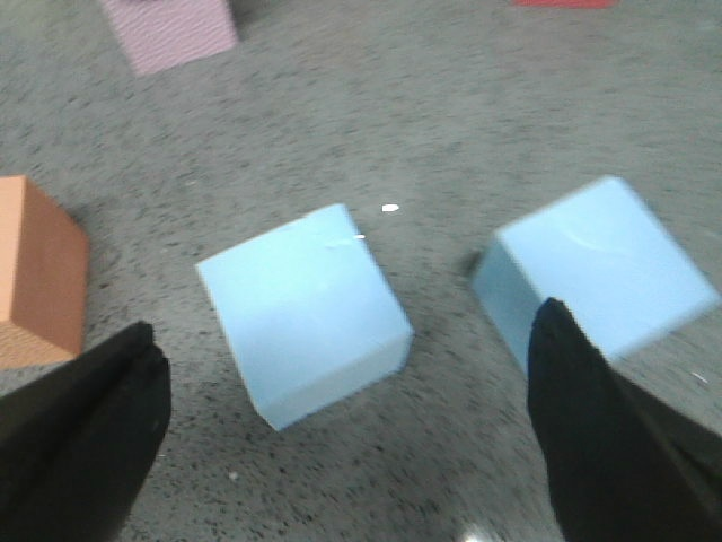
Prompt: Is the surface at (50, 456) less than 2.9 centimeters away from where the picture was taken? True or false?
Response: false

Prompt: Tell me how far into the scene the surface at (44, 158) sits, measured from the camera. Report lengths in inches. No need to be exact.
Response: around 11 inches

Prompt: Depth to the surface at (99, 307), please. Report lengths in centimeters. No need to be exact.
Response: around 26 centimeters

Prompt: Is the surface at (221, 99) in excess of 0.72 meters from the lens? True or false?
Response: false

